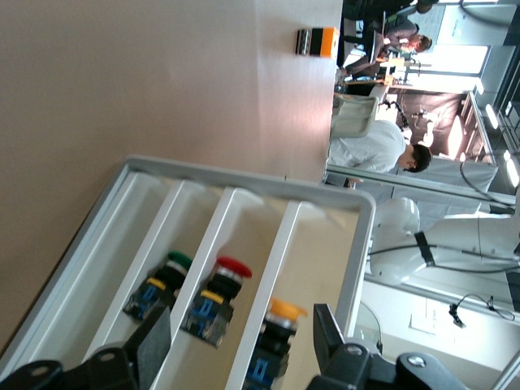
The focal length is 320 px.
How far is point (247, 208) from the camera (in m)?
0.319
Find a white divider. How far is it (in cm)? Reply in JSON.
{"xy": [179, 225], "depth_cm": 34.5}
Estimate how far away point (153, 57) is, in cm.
38.6
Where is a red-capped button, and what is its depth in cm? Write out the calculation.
Pixel: (230, 263)
Opposite edges: (217, 257), (251, 274)
Size in pixels = sqrt((251 - 217)**2 + (274 - 257)**2) = 38 px
Physical size ~ 3.6 cm
Depth = focal length * physical size / size in pixels = 320 * 3.6 / 38 = 30.3 cm
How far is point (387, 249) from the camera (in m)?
0.853
